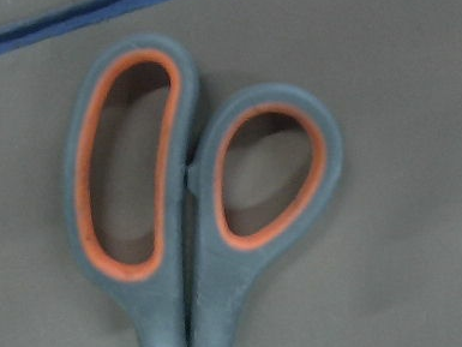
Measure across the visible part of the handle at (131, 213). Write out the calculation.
Real size ≈ 3.3 cm
Opposite edges: (66, 211), (180, 216)
Size in pixels = √((180 - 66)² + (216 - 211)²) = 114 px
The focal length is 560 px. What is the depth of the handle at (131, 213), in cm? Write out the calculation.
Distance from the camera = focal length × real size / size in pixels = 560 × 3.3 / 114 = 16.2 cm
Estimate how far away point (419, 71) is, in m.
0.17
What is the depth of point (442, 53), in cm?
16.5
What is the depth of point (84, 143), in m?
0.16
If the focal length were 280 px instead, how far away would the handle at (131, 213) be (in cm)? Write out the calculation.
Distance from the camera = focal length × real size / size in pixels = 280 × 3.3 / 114 = 8.1 cm
